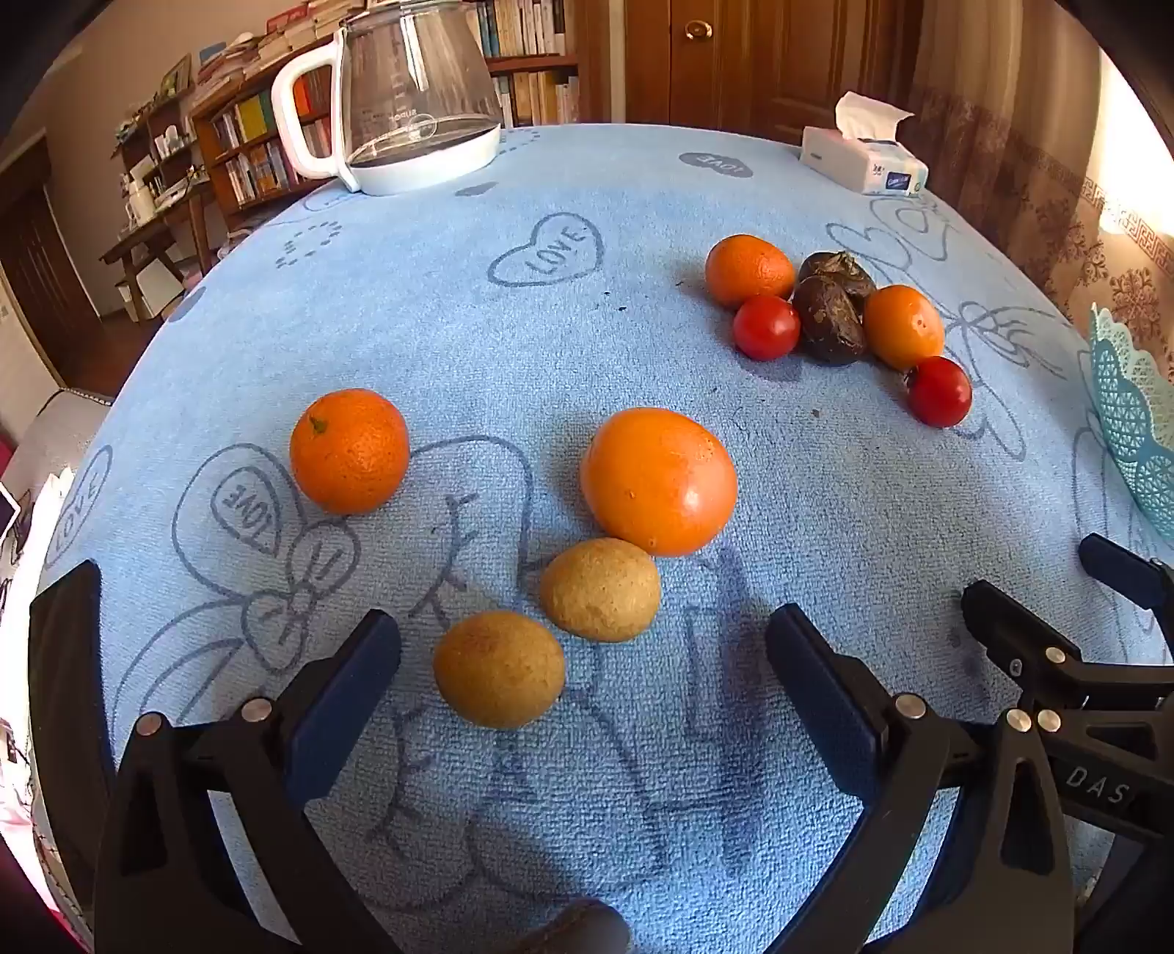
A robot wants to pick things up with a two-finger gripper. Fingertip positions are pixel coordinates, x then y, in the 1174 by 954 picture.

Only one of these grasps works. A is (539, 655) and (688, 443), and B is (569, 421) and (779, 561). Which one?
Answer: B

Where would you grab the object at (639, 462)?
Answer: [[522, 434], [757, 646]]

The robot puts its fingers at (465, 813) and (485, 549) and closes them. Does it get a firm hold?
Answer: Yes

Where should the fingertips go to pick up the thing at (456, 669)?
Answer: [[365, 652], [660, 693]]

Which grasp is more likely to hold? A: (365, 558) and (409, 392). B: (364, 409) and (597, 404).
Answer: A

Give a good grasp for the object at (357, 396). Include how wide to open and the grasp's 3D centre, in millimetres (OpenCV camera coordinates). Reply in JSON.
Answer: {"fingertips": [[284, 520], [437, 413]], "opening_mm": 62, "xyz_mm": [-71, -6, 132]}

